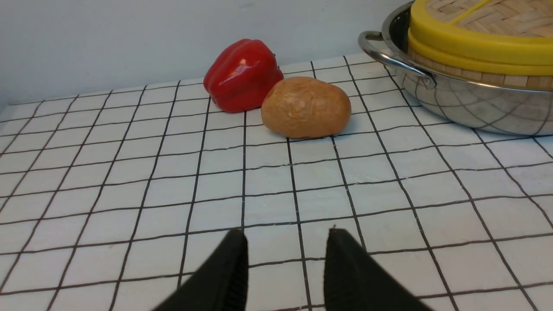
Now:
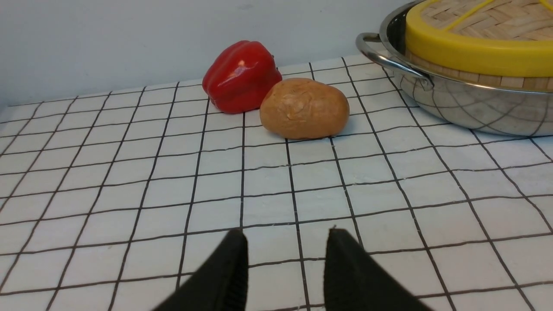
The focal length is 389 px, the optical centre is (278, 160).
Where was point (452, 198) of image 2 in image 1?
[455, 197]
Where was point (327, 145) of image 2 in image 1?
[328, 144]
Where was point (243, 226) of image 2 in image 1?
[244, 226]
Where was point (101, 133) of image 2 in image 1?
[102, 132]
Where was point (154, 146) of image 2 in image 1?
[155, 145]
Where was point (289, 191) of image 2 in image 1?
[291, 190]
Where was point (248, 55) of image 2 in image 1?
[249, 53]
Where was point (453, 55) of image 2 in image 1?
[456, 54]
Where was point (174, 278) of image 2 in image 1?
[175, 278]
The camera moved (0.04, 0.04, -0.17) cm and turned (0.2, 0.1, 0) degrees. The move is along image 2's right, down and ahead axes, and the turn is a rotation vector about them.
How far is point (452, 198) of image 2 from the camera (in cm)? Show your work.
Match in image 1: (455, 197)
Lens distortion: small
With the camera's turn undone = (455, 197) rotated by (-0.2, -0.1, 0) degrees = (454, 198)
Disparity in x = 454 - 452 = 2 px, too small to triangulate
Depth ≈ 32.3 cm
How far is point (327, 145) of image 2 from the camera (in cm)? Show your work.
Match in image 1: (328, 144)
Lens distortion: small
With the camera's turn undone = (328, 144) rotated by (-0.2, -0.1, 0) degrees = (327, 145)
Disparity in x = 327 - 327 = 0 px, too small to triangulate
Depth ≈ 39.6 cm
